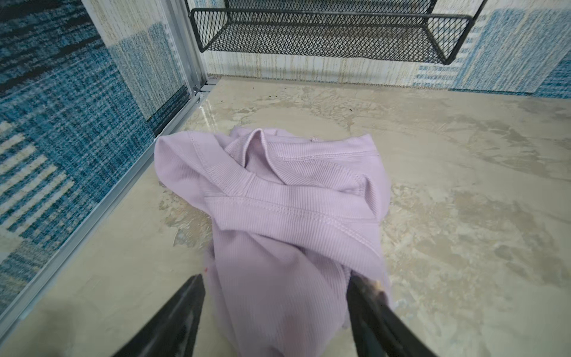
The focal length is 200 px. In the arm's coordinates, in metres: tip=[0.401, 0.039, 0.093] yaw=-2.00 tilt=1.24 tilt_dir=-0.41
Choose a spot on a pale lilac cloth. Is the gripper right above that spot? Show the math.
Pale lilac cloth: pixel (292, 196)
Spot straight below the gripper: (276, 324)
Error right in the image ≈ 0.013 m
Error up in the image ≈ 0.067 m
Image right, in the arm's axes = (cos(yaw), sin(yaw)) = (cos(-2.00), sin(-2.00)) = (-0.416, -0.909)
Image up, in the arm's axes = (-sin(yaw), cos(yaw)) = (0.909, -0.416)
Move = error right * image right + error up * image up = 0.013 * (-0.416, -0.909) + 0.067 * (0.909, -0.416) = (0.055, -0.040) m
Goal = tip + move = (0.401, 0.039) + (0.055, -0.040) = (0.456, -0.001) m
Distance to move = sqrt(0.055^2 + (-0.040)^2) = 0.068 m
Lined up (within 0.02 m)? 0.068 >= 0.02, so no
